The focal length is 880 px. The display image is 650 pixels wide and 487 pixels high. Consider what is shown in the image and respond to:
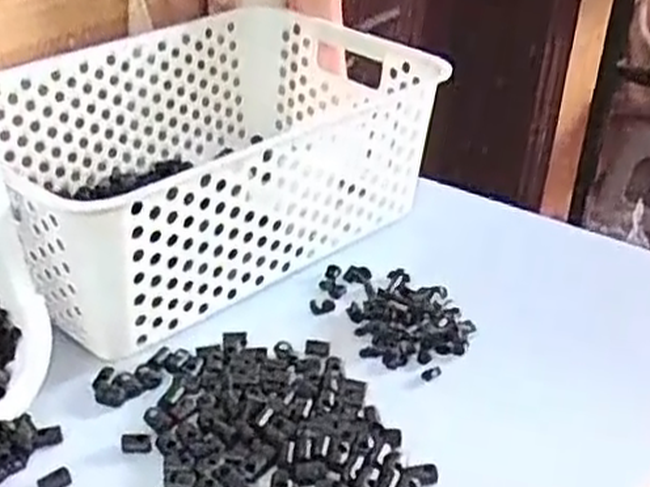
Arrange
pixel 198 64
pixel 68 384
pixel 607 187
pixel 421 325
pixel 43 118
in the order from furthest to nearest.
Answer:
pixel 607 187, pixel 198 64, pixel 43 118, pixel 421 325, pixel 68 384

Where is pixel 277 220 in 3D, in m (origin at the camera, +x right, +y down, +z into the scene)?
(-0.029, -0.014, 0.534)

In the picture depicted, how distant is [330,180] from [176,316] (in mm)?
129

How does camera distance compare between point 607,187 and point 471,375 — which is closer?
point 471,375

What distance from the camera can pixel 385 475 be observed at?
42.4 cm

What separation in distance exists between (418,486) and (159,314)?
0.176m

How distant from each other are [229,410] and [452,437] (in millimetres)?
117

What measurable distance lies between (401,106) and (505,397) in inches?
8.40

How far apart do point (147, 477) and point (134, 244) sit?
0.390 ft

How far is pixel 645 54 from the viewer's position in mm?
1851

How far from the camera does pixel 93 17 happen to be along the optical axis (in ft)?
2.182

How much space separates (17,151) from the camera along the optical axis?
59.1 cm

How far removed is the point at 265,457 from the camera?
17.03 inches

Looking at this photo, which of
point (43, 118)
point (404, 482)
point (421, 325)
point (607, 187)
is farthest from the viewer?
point (607, 187)

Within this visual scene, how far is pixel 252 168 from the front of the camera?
48.8 centimetres

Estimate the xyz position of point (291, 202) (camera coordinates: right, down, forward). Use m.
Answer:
(-0.020, -0.025, 0.536)

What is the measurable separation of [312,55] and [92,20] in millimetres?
169

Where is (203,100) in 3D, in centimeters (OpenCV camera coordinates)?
(-9.5, -11.2, 68.6)

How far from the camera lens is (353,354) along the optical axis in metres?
0.511

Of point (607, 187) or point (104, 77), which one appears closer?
point (104, 77)

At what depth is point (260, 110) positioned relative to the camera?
718 mm

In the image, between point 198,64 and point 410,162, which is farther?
point 198,64

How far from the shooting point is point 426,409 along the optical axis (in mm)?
481
